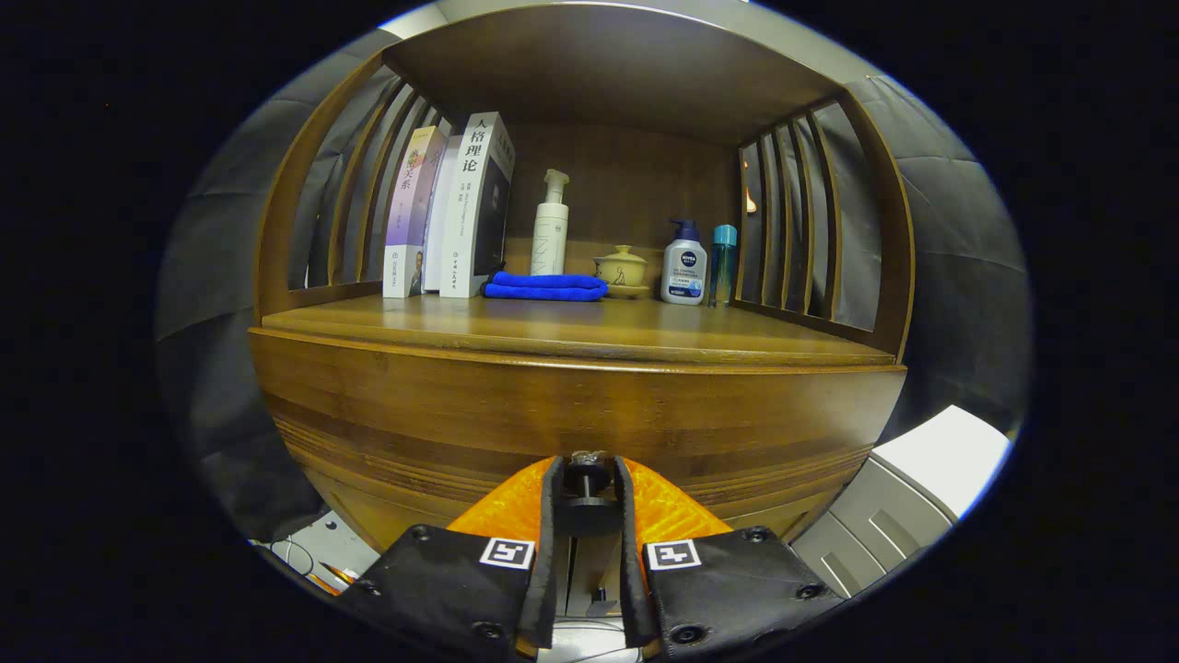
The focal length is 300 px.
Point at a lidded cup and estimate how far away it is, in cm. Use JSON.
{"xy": [622, 267], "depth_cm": 37.8}
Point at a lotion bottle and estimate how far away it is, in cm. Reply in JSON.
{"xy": [684, 264], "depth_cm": 38.5}
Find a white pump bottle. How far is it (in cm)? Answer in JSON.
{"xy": [552, 228], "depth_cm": 35.0}
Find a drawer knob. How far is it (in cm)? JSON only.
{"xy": [589, 471], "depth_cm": 13.9}
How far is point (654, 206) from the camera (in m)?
0.45
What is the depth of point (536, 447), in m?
0.15
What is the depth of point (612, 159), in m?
0.42
